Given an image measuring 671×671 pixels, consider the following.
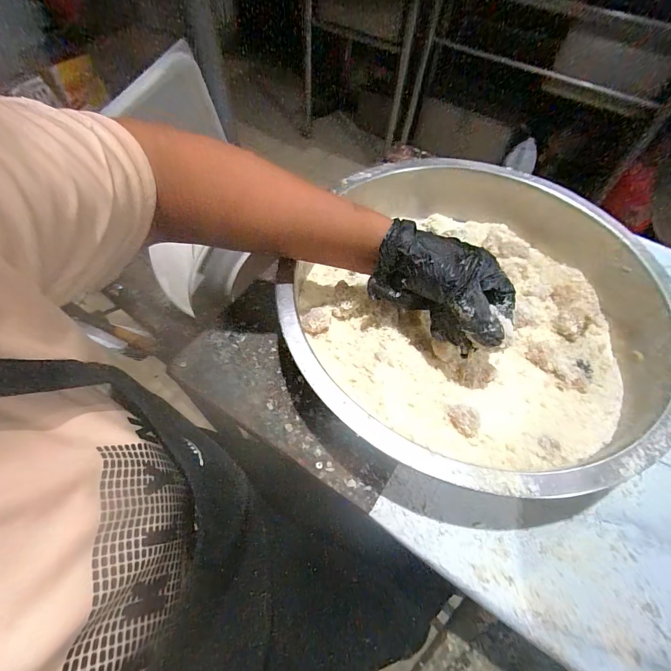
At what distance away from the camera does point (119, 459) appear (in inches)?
6.68

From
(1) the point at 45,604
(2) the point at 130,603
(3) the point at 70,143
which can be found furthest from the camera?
(3) the point at 70,143

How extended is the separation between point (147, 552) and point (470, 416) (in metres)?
0.24

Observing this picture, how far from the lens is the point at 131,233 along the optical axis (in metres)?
0.24

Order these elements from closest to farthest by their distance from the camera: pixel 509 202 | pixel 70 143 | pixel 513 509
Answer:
pixel 70 143 → pixel 513 509 → pixel 509 202

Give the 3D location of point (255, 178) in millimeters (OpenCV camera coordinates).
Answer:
(-63, -122, 279)

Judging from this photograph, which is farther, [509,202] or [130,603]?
[509,202]

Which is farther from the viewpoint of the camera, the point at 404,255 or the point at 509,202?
the point at 509,202

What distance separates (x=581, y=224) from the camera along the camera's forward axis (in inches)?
16.43

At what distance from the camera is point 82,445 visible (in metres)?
0.16

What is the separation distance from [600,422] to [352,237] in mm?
282

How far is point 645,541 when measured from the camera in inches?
11.62

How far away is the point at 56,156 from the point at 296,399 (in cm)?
24.9

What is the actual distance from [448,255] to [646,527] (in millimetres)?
294

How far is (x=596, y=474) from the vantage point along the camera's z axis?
0.810 ft

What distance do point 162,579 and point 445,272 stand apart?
270mm

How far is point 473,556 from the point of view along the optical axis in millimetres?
283

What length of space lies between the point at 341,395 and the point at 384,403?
0.156ft

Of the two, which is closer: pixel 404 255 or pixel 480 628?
pixel 404 255

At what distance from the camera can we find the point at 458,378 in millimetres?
346

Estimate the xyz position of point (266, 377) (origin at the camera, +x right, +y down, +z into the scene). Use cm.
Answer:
(-7.1, 4.4, 36.0)

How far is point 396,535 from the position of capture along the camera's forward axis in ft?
0.94

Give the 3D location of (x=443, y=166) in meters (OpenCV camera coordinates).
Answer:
(0.132, -0.206, 0.439)
